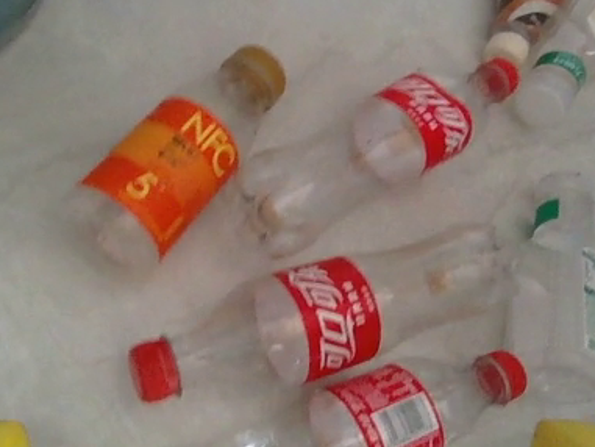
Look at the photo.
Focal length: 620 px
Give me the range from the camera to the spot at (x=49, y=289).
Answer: approx. 32.4 cm
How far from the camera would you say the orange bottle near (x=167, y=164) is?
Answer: approx. 30.7 cm
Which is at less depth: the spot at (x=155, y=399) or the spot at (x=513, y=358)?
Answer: the spot at (x=155, y=399)
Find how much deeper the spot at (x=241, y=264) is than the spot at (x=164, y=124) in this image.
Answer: approx. 5.3 cm
